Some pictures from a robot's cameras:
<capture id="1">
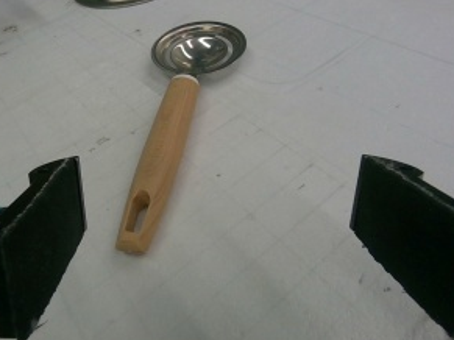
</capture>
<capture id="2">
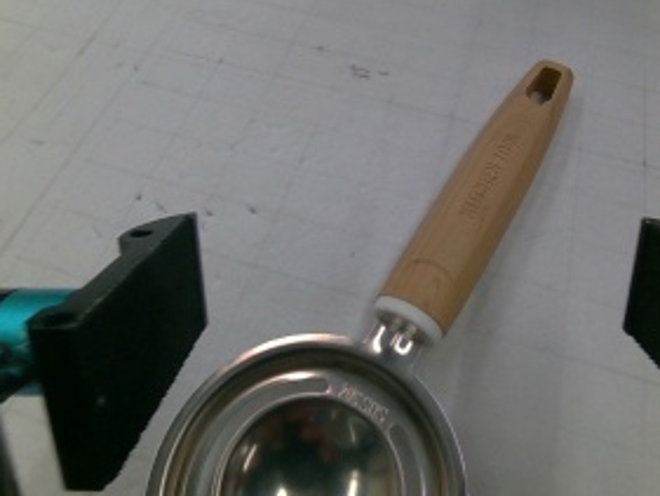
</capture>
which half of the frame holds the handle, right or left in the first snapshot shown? left
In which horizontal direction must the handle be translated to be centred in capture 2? left
